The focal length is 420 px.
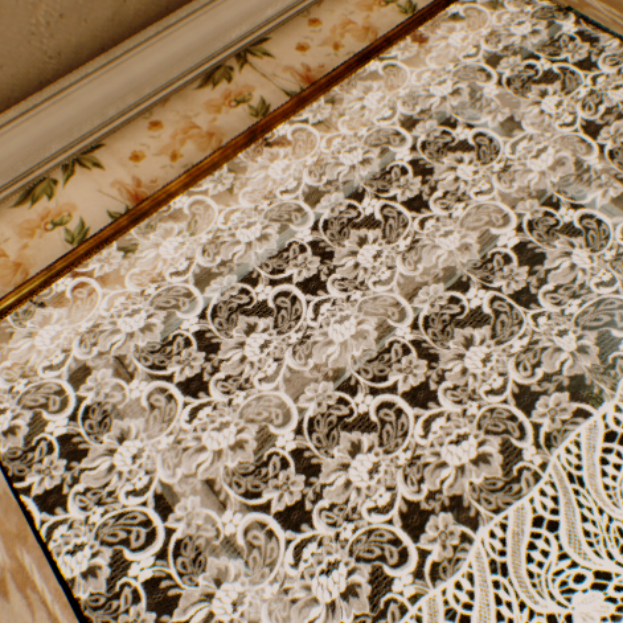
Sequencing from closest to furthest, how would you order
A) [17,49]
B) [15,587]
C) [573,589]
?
[15,587], [17,49], [573,589]

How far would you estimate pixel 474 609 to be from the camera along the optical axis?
12.5m

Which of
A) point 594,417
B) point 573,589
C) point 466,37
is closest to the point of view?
point 466,37

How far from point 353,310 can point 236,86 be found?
3.40ft

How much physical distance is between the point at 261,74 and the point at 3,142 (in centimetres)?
98

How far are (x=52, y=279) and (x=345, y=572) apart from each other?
1685 inches

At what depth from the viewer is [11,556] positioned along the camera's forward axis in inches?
40.6

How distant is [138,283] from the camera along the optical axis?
55.5 inches

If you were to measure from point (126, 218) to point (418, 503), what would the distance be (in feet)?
132

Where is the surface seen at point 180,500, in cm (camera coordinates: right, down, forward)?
(-38, 55, 124)

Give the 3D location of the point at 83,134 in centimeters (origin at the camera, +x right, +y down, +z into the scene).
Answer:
(-84, -66, 161)

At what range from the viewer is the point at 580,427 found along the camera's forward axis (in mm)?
14419

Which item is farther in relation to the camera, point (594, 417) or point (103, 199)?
point (594, 417)

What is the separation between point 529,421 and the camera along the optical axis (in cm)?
2839

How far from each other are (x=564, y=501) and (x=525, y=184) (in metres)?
15.5

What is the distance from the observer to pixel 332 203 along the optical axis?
1.63 metres

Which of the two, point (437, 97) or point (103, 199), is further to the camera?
point (437, 97)

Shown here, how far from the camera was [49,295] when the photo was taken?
1419 millimetres

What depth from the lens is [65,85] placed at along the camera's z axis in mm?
1599

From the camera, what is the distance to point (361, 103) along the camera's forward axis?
5.31 ft

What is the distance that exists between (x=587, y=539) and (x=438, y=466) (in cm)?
3596

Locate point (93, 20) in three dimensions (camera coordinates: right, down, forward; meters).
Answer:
(-0.78, -1.04, 1.56)

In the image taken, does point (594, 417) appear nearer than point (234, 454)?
No
